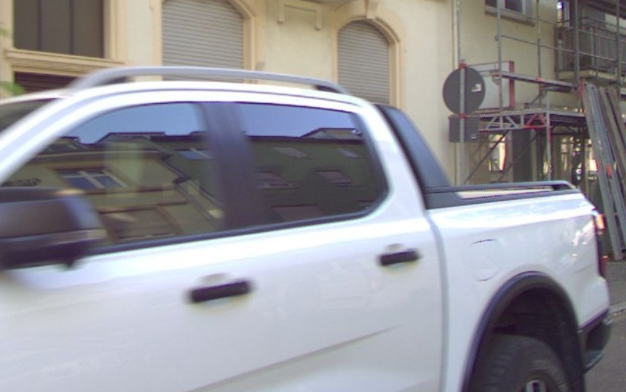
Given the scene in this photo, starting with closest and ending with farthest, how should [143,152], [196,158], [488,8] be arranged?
[143,152] → [196,158] → [488,8]

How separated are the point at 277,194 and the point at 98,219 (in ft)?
3.09

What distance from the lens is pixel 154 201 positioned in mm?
2767

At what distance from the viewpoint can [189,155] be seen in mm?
2555

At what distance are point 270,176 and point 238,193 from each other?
250mm

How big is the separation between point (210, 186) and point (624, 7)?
62.9 ft

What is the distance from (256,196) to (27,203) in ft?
4.54

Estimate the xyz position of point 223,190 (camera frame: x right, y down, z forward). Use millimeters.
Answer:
(-285, -15, 2395)

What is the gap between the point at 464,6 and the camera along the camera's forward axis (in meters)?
14.9

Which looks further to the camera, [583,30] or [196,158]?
[583,30]

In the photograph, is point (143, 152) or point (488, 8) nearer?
point (143, 152)

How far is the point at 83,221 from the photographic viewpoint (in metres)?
3.14

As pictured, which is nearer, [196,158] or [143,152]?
[143,152]

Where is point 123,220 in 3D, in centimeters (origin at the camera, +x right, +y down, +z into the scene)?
(-73, 9, 288)

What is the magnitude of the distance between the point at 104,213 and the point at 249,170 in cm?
89

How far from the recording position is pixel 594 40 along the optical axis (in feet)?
57.3

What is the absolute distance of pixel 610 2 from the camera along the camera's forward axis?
18875 millimetres

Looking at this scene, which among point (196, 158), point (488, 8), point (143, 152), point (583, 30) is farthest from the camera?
point (583, 30)

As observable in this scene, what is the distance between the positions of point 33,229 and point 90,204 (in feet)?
1.43

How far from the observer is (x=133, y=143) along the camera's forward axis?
2205mm

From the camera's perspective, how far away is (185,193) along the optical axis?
266 cm

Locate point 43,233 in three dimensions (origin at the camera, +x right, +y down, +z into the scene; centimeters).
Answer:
(-120, 16, 330)

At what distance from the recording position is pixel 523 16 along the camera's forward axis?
16588mm
